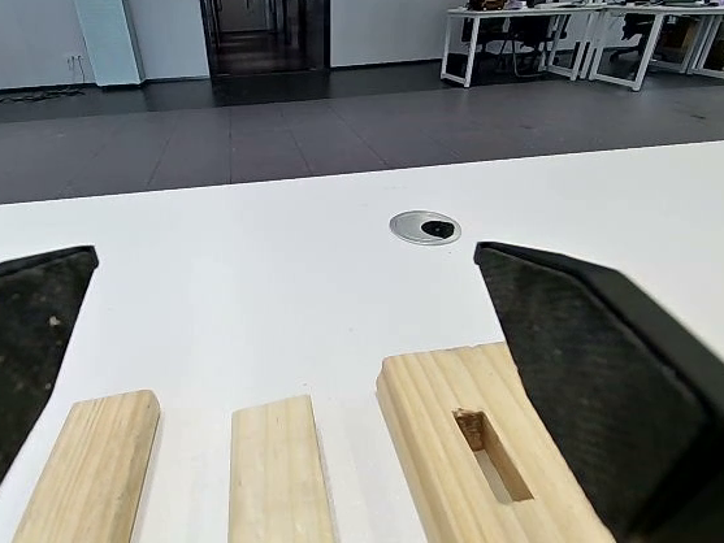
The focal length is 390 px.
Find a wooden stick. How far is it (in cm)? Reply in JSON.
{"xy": [86, 496], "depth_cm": 14.9}
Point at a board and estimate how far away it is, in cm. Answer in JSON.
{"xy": [490, 478], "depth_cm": 15.6}
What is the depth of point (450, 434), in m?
0.163
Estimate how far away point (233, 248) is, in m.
0.354
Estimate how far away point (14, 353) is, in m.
0.069
